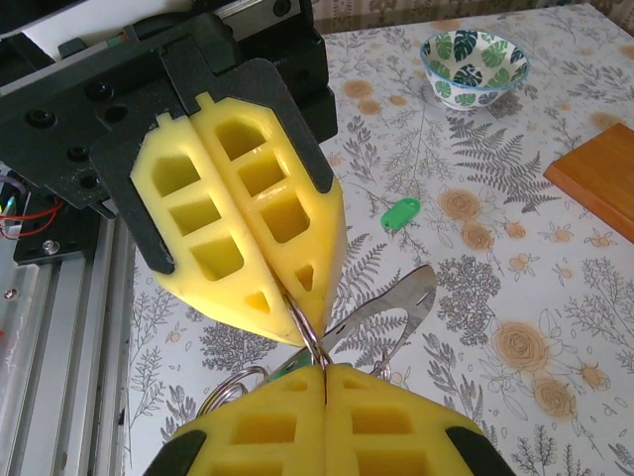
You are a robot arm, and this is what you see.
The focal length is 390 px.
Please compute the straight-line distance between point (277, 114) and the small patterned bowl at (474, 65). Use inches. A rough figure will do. 19 in
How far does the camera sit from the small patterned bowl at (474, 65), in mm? 493 mm
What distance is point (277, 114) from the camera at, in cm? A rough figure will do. 10 cm
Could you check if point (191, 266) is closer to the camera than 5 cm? No
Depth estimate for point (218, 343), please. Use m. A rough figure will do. 0.31 m
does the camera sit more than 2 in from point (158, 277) Yes
